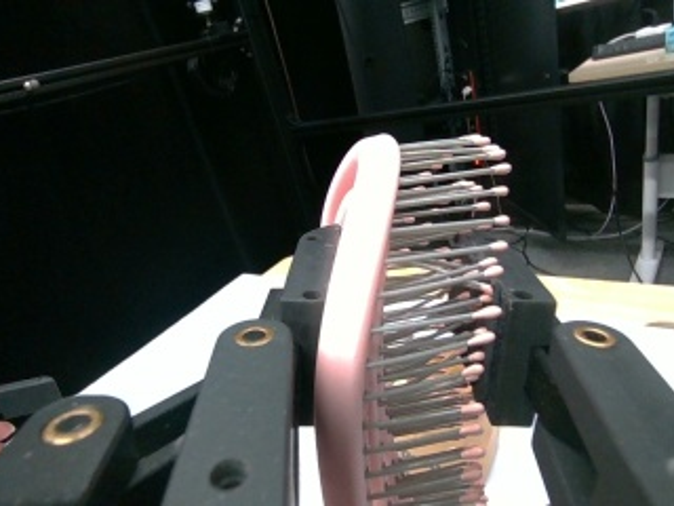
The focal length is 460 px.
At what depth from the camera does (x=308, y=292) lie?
8.3cm

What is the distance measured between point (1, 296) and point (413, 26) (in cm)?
170.6

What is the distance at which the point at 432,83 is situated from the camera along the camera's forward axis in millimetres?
2010

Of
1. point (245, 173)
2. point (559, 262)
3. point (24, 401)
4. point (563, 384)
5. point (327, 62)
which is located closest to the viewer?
point (563, 384)

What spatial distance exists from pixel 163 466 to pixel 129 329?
1.357m

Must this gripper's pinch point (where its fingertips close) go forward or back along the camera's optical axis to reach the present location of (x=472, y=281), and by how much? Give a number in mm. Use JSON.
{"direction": "back", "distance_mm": 23}

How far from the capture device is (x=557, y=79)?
1422 mm

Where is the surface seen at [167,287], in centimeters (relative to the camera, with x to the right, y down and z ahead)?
(-49.8, 10.3, 137.8)

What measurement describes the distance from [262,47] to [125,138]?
1.633 ft

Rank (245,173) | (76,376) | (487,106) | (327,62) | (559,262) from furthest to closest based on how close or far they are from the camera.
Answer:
1. (559,262)
2. (245,173)
3. (327,62)
4. (76,376)
5. (487,106)

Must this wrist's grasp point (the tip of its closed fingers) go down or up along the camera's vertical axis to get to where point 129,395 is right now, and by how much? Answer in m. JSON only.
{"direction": "down", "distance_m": 0.147}

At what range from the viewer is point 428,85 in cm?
199.2

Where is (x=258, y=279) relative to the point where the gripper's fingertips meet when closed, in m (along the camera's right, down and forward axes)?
(-0.130, 0.032, 0.569)

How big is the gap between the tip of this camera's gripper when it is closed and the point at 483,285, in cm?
2.7

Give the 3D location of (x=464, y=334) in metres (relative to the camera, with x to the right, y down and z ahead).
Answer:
(0.024, 0.015, 0.086)

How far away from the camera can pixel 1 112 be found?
98.8 cm

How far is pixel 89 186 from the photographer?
1.178 m

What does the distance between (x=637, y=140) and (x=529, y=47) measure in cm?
47.6

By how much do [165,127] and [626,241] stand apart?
1.662m

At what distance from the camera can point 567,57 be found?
1780 mm

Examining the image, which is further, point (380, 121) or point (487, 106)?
point (380, 121)

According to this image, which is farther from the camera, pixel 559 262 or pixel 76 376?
pixel 559 262

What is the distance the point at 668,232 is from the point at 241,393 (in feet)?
7.011

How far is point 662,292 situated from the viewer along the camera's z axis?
430 mm

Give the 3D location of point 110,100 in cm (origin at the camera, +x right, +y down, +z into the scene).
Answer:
(-57.5, -39.0, 119.4)

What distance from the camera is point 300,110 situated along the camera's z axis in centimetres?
154.9
